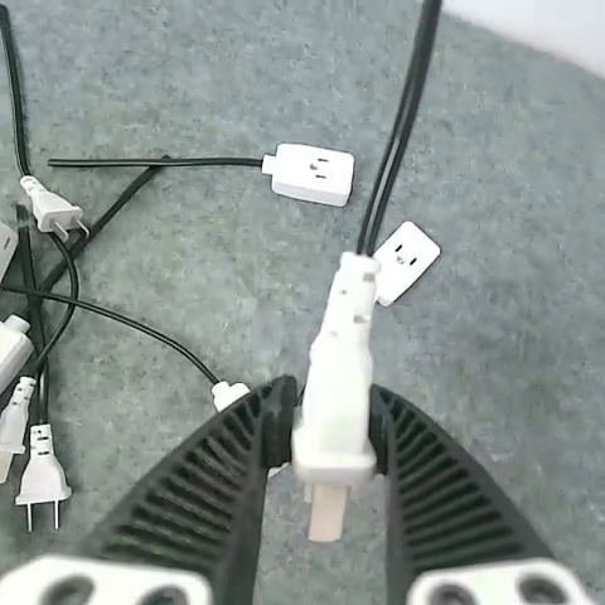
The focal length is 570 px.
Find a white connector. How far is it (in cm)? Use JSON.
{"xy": [43, 484], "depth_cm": 28.6}
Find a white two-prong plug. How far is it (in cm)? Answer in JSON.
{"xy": [57, 214], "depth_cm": 32.5}
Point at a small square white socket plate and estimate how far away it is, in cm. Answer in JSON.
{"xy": [405, 257], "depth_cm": 35.5}
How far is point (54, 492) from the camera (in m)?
0.29
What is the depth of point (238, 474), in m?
0.10
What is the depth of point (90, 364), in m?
0.32
